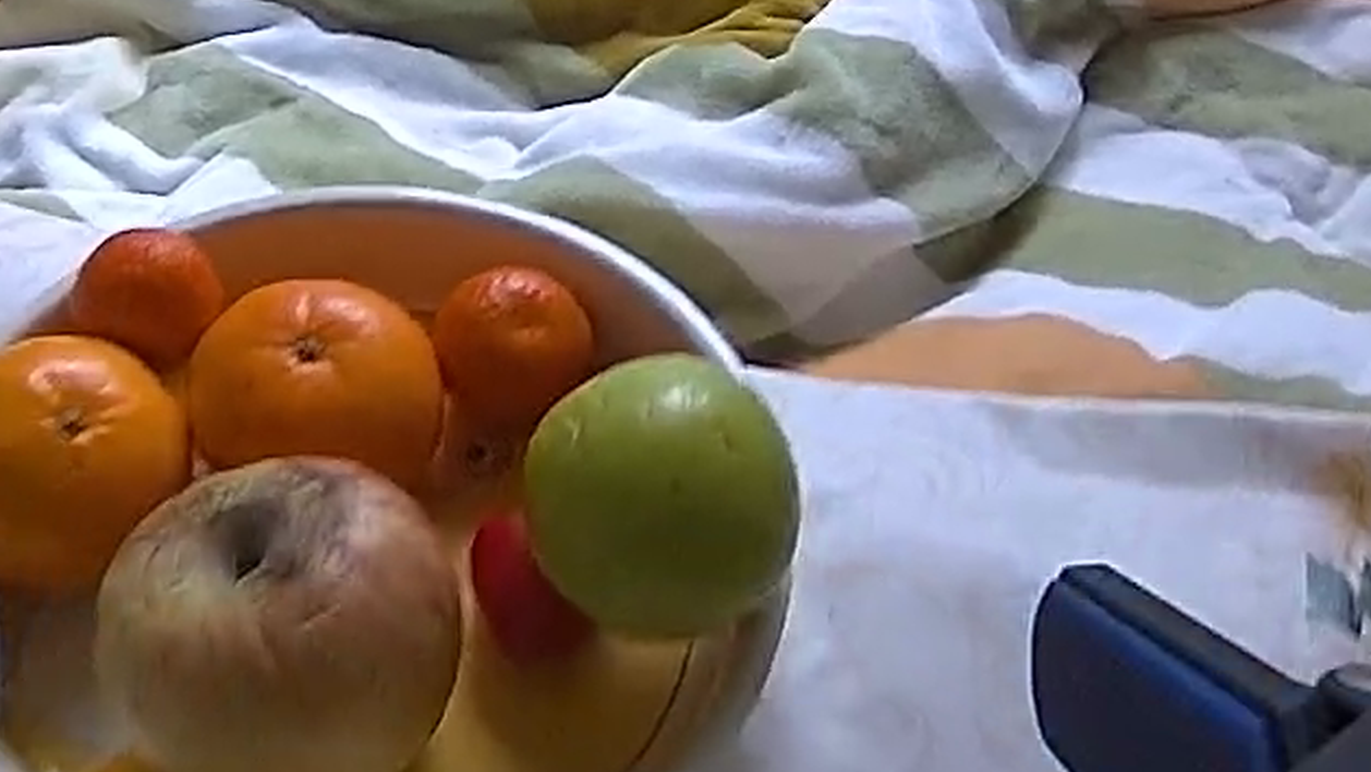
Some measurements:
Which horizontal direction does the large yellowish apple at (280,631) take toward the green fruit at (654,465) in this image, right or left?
right

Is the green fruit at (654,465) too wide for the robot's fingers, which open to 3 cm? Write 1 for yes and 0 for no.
1

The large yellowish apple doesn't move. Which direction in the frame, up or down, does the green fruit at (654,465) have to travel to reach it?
down

